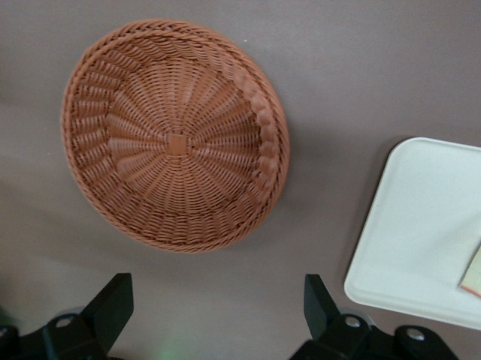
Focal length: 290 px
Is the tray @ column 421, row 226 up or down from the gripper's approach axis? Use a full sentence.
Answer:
In the end effector's frame, pointing straight at the tray @ column 421, row 226 requires the gripper to move down.
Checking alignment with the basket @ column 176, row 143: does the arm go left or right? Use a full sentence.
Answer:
To bring the tool in line with the basket @ column 176, row 143, nudge it left.
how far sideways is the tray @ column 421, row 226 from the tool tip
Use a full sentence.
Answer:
Centering the tool tip on the tray @ column 421, row 226 calls for a sideways translation of 26.3 cm to the right.
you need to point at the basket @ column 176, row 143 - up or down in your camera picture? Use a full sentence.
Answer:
For the fingers to point right at the basket @ column 176, row 143, the wrist-cam view says move up.
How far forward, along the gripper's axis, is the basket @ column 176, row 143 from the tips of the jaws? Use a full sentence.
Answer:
Measured along the approach axis, the fingertips are short of the basket @ column 176, row 143 by 24.6 cm.
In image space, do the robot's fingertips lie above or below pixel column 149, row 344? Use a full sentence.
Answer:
The robot's fingertips appear above pixel column 149, row 344 in the picture.
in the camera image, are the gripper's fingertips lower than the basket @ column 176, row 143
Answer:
Yes.
